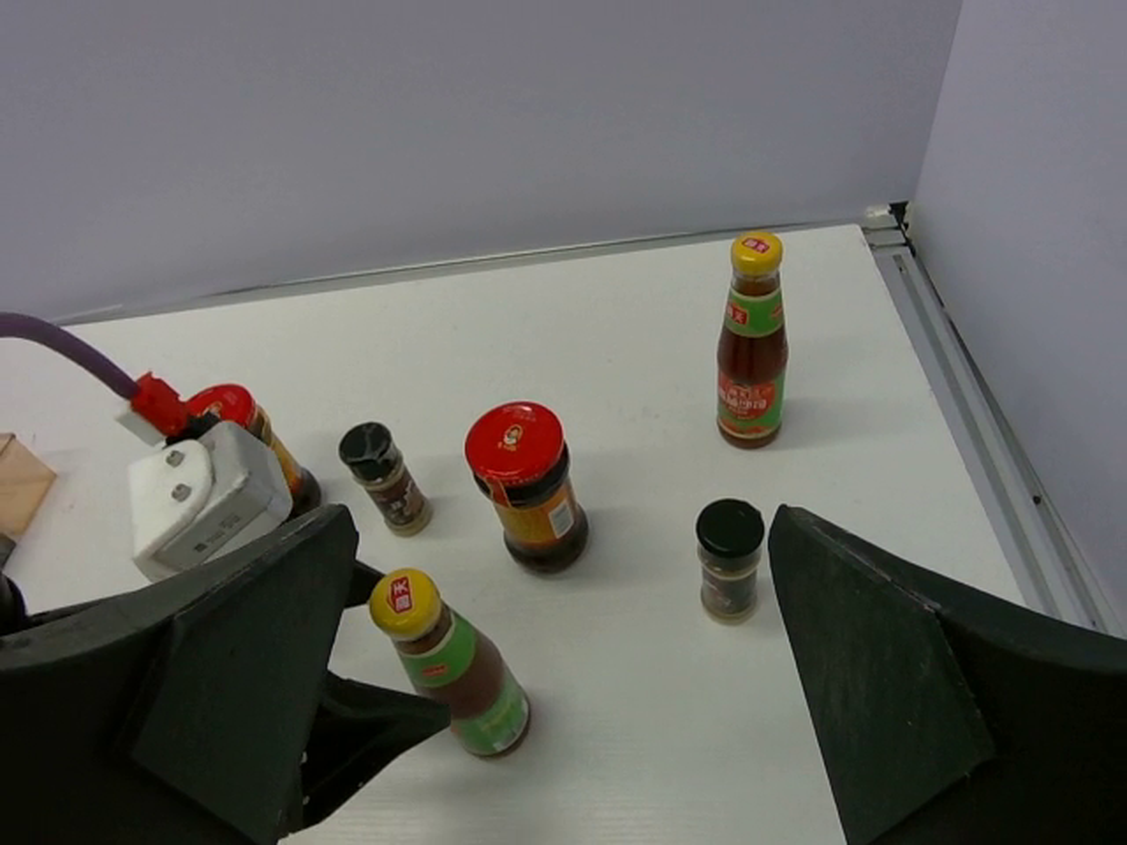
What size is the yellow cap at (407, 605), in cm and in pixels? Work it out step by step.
Physical span ≈ 3.4 cm
Opposite edges: (381, 580), (431, 629)
Apparent span = sqrt((431 - 381)^2 + (629 - 580)^2) = 70 px
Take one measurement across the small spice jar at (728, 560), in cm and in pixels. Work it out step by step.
Physical span ≈ 3.5 cm
Opposite edges: (699, 560), (758, 560)
Apparent span = 758 - 699 = 59 px
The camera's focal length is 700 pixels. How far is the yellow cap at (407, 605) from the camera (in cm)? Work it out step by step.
Depth = focal length * physical span / apparent span = 700 * 3.4 / 70 = 34.0 cm
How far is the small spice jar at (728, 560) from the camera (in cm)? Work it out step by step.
Depth = focal length * physical span / apparent span = 700 * 3.5 / 59 = 41.5 cm
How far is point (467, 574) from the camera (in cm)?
54.5
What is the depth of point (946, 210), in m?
0.674
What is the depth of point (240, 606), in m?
0.099
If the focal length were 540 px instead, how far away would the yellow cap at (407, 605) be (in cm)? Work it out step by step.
Depth = focal length * physical span / apparent span = 540 * 3.4 / 70 = 26.2 cm
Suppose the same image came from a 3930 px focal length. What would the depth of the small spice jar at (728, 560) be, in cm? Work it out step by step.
Depth = focal length * physical span / apparent span = 3930 * 3.5 / 59 = 233.1 cm
